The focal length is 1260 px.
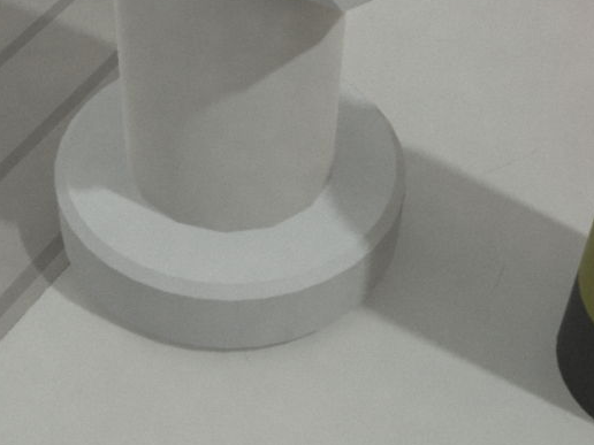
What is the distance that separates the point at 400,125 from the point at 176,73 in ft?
0.54

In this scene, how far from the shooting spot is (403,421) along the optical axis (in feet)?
1.42

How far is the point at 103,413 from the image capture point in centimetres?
43.0

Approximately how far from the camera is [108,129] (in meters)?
0.47

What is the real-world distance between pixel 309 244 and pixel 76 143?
0.10 meters

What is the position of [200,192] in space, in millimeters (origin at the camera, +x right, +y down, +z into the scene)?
(-33, -10, 428)

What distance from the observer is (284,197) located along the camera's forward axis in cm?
43.6

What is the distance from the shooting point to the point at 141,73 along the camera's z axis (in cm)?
40.3

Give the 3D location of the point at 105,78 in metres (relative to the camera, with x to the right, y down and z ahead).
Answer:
(-0.083, -0.062, 0.544)

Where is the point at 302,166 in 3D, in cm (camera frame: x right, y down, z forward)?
(0.2, -1.9, 43.0)

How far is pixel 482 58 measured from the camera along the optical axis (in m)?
0.56

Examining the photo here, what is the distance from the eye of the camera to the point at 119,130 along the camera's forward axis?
0.47 meters

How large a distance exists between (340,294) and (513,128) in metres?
0.13

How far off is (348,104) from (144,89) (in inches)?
4.17

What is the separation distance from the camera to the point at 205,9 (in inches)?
14.54

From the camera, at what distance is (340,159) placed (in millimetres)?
467
